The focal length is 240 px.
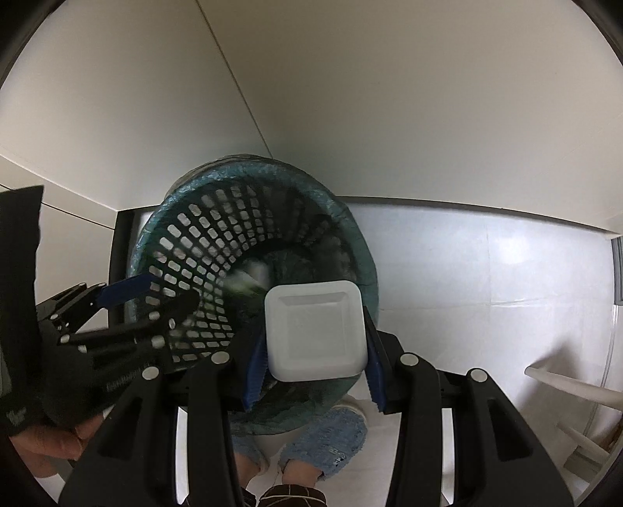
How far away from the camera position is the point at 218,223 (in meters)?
0.311

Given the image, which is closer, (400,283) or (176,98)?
(176,98)

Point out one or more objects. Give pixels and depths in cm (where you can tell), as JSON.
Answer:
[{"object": "white square foam tray", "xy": [315, 332], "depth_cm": 9.0}, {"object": "white plastic chair", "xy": [576, 387]}]

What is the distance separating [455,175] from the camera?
257mm

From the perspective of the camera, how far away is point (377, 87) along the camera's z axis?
0.467 feet

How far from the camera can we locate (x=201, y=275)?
0.349 m

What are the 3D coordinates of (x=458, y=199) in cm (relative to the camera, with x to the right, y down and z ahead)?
(22.6, -8.7, 32.8)

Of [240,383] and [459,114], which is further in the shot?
[459,114]

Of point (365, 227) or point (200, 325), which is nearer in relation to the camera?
point (200, 325)

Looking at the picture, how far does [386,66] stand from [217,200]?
228mm

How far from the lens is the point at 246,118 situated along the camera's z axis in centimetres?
18.6

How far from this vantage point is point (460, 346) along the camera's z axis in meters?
0.412

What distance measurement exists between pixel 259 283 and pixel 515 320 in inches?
22.70

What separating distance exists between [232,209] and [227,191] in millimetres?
42

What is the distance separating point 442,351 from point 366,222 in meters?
0.309

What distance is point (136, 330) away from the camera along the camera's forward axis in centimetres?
9.9

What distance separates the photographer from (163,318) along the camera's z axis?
0.121 metres

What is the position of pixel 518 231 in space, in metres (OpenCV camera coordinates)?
(0.484, -0.056, 0.424)
